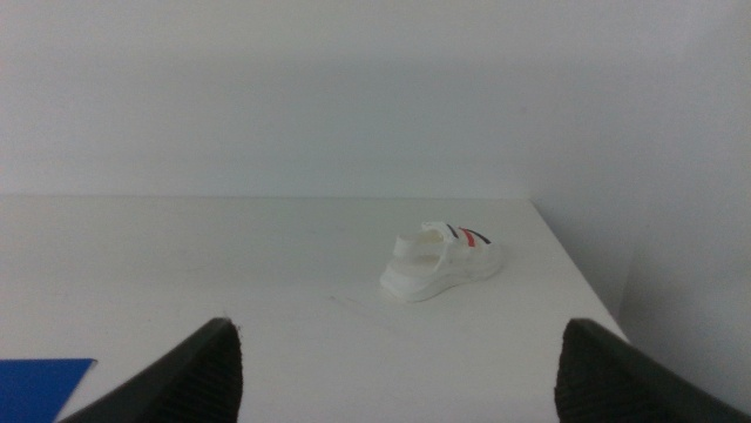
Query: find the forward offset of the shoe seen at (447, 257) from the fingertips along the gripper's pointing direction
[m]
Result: 0.317
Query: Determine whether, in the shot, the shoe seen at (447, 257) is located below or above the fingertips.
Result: above
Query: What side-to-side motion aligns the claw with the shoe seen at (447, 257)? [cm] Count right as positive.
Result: 5.6
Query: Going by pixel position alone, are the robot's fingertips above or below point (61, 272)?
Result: below
